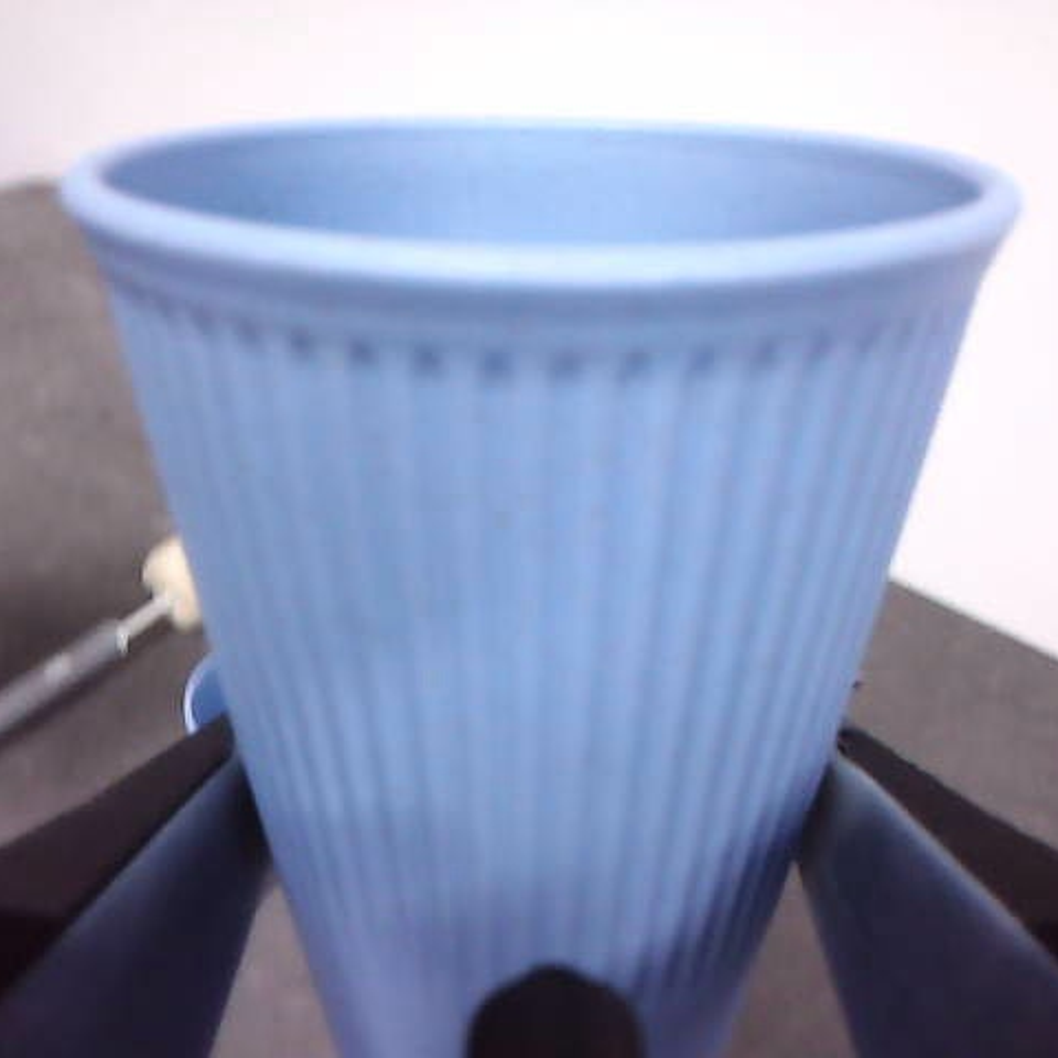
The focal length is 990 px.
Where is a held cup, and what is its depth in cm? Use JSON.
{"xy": [543, 549], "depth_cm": 6.5}
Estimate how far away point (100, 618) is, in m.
0.620
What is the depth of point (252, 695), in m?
0.084
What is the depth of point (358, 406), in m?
0.060
